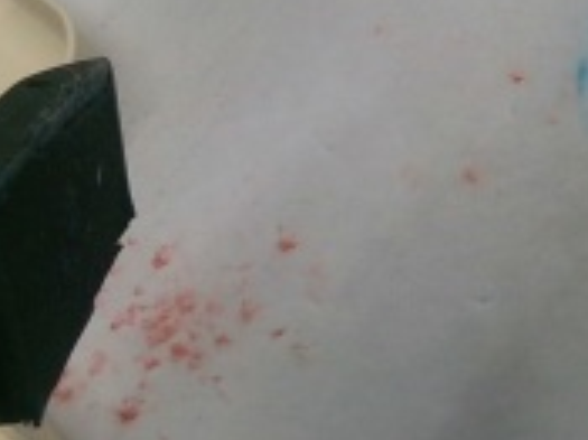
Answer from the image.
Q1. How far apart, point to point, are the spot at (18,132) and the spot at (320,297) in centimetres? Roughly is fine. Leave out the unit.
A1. 9

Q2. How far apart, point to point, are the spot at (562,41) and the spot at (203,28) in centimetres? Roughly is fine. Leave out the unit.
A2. 10

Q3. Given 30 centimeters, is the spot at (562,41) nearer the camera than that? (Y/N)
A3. Y.

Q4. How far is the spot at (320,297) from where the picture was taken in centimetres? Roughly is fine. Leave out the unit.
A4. 16

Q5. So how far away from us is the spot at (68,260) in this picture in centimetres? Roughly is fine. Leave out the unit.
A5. 9

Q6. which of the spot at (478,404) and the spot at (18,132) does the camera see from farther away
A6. spot at (478,404)

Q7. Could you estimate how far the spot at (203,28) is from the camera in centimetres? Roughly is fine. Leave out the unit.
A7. 22

